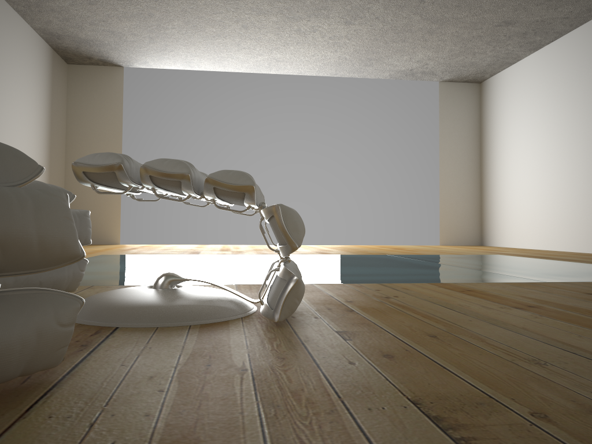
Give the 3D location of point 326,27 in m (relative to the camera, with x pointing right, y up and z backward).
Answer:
(0.33, 1.97, -5.64)

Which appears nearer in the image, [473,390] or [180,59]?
[473,390]

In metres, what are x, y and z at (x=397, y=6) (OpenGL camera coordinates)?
(1.01, 1.99, -5.08)

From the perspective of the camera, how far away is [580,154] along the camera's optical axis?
553 cm

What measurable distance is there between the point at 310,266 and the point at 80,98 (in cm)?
515

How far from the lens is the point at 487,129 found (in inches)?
297

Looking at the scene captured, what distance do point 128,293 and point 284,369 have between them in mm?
695

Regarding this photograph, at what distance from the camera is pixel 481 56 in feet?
21.5

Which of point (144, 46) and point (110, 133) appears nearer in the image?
point (144, 46)

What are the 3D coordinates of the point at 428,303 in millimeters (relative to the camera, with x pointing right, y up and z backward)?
(427, -314, -1656)

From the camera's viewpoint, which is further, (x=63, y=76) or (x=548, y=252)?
(x=63, y=76)

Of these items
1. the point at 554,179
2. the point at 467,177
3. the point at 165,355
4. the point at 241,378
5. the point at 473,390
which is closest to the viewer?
the point at 473,390

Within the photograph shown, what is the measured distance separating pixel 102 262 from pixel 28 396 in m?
2.86

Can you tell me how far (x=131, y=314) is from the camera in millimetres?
1266

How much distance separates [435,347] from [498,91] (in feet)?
22.9

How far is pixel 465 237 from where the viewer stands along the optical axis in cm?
762

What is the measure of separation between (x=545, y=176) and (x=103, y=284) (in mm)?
5539

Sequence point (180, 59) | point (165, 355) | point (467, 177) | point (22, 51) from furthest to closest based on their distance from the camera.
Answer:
point (467, 177)
point (180, 59)
point (22, 51)
point (165, 355)

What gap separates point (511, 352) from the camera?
1.01 metres

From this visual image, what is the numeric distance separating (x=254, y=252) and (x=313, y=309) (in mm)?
3440

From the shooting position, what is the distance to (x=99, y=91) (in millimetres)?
7018

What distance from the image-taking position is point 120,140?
7.03 metres

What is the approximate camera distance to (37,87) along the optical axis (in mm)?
5905
